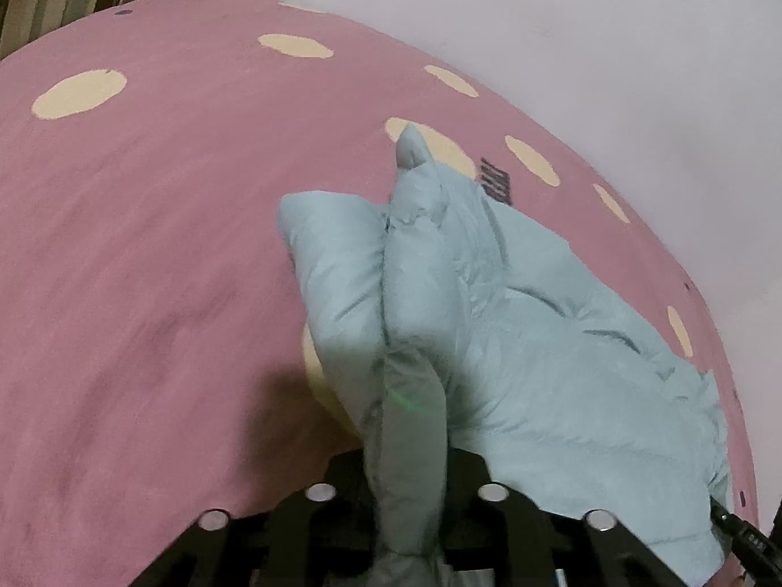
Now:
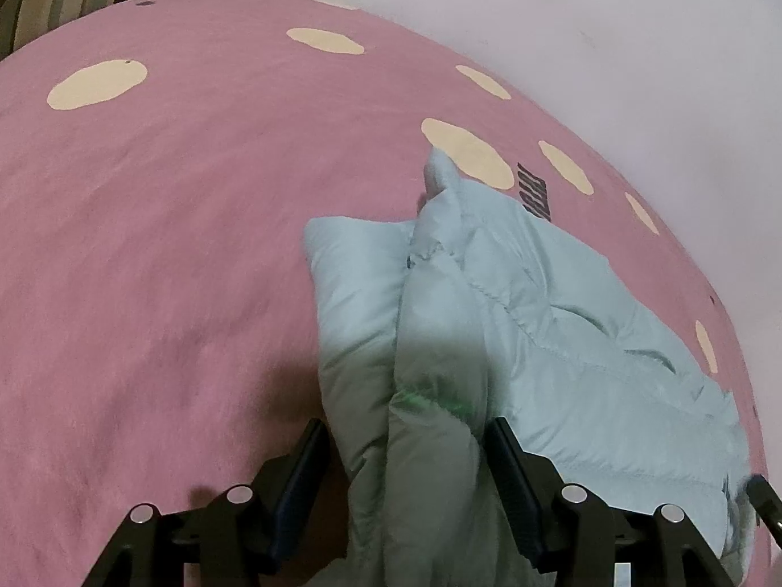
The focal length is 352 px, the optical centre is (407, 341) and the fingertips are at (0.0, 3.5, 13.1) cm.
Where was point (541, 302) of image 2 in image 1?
[494, 282]
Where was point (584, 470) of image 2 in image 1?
[528, 438]
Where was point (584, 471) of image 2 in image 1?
[528, 439]
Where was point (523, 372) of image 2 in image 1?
[471, 343]
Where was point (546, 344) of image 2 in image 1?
[494, 321]
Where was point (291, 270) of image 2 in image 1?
[251, 266]
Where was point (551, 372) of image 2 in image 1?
[501, 350]
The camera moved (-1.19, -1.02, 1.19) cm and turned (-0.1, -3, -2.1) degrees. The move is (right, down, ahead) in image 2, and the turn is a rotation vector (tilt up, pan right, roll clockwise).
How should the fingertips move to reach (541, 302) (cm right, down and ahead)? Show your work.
Match in image 1: (494, 282)
Lens distortion: too large to triangulate
Depth ≈ 19.3 cm
Right of the camera ≈ 7.7 cm
Down from the camera ≈ -2.3 cm
From the fingertips = (right, down, depth) − fingertips = (7.7, -2.3, 19.3) − (0.0, 3.5, 13.1) = (7.7, -5.8, 6.2) cm
Is that point where the fingertips would close? no
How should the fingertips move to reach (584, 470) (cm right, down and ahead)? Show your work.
Match in image 1: (528, 438)
Lens distortion: too large to triangulate
Depth ≈ 16.1 cm
Right of the camera ≈ 9.4 cm
Down from the camera ≈ 6.8 cm
From the fingertips = (right, down, depth) − fingertips = (9.4, 6.8, 16.1) − (0.0, 3.5, 13.1) = (9.4, 3.3, 3.0) cm
Is that point where the fingertips would close? no
